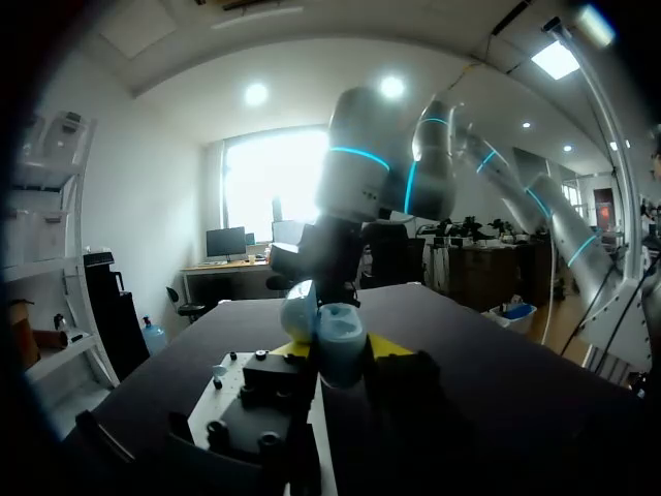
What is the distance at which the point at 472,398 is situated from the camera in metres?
0.169

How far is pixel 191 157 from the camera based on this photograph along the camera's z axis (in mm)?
2156

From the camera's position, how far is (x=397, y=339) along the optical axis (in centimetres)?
35.1

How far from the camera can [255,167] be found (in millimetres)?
2618

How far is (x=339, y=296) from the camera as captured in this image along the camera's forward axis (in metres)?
0.277

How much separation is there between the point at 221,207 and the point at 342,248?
2906 millimetres

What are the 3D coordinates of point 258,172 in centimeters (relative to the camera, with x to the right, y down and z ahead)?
(-109.2, -108.1, 263.2)

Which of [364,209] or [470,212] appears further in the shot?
[470,212]

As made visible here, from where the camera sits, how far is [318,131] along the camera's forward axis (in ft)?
8.565

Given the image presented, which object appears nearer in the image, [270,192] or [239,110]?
[239,110]

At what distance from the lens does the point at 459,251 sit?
1.778 m

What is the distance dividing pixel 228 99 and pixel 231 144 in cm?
95.6

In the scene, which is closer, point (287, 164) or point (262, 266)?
point (262, 266)

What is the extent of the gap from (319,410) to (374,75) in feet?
8.162

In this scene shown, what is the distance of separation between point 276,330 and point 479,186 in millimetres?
3174

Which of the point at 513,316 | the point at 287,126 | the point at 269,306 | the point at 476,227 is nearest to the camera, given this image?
the point at 269,306

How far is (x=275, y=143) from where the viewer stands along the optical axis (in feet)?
8.501

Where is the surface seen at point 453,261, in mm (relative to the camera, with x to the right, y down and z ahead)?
(1090, 88, 1884)

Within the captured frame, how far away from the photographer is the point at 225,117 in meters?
1.950

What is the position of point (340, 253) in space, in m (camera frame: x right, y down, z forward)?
(0.000, 0.001, 0.261)

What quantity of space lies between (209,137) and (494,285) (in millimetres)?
3603

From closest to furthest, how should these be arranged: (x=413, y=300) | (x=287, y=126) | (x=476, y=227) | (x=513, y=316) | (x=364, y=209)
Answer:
(x=364, y=209), (x=413, y=300), (x=513, y=316), (x=476, y=227), (x=287, y=126)

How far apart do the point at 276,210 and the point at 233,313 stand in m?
2.304
